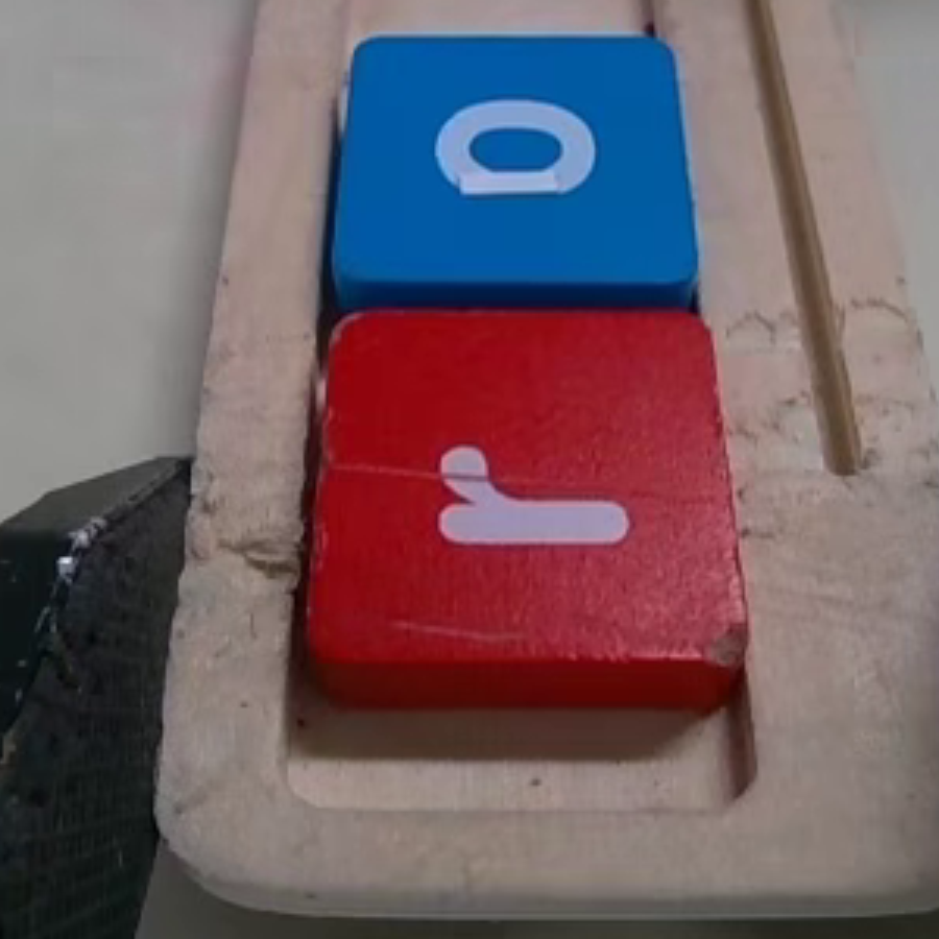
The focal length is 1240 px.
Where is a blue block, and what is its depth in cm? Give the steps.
Position in the image: (511, 173)
Opposite edges: (339, 173), (687, 173)
Span in the image = 687 - 339 = 348 px
True span: about 3.0 cm
Distance from the camera = focal length * true span / span in the image = 1240 * 3.0 / 348 = 10.7 cm
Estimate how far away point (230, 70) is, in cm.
12.9
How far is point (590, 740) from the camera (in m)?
0.083
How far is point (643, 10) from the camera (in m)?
0.132
